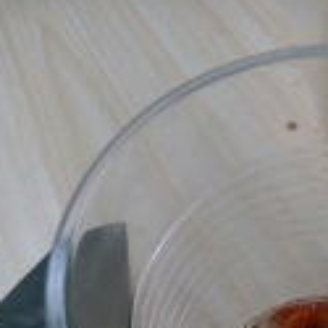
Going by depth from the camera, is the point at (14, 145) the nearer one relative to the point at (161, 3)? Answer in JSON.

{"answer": true}

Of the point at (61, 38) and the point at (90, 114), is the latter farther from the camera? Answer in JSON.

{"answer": false}

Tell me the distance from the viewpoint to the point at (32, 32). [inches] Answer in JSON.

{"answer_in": 10.5}

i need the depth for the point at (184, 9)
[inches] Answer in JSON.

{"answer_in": 10.1}

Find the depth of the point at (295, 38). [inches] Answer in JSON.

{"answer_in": 9.1}

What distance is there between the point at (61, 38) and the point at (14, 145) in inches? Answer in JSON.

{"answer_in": 2.4}

